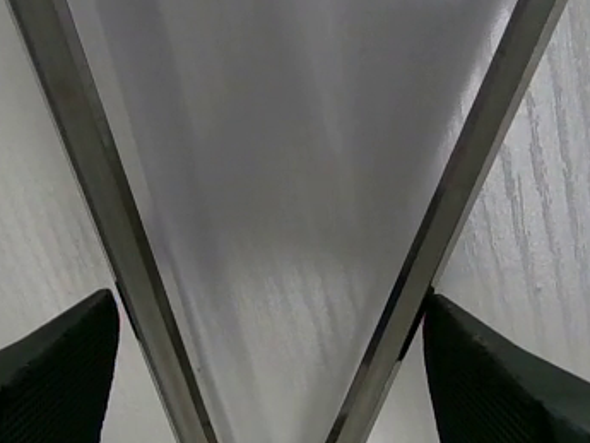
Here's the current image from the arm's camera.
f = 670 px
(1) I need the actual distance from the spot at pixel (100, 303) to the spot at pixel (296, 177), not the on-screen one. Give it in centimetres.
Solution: 5.0 centimetres
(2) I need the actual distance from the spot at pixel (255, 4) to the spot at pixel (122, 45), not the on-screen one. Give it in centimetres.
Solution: 2.9 centimetres
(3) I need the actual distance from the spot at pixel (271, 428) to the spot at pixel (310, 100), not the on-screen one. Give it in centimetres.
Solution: 8.8 centimetres
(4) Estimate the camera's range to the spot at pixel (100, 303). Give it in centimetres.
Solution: 14.0 centimetres
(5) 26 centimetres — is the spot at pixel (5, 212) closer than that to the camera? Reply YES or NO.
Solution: YES
